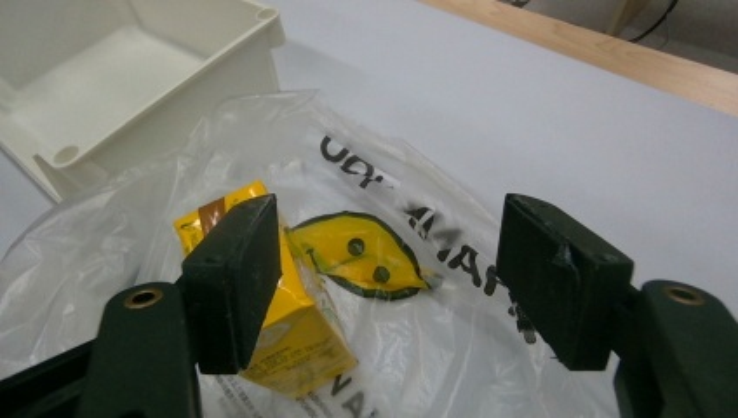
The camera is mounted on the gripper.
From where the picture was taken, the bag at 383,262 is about 0.245 m away.
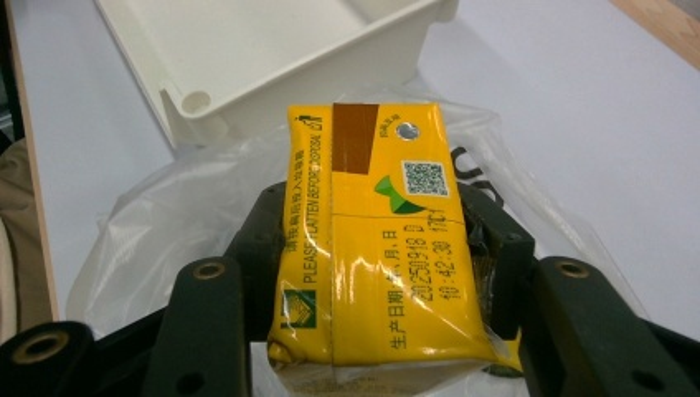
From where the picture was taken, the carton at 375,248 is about 0.077 m away.
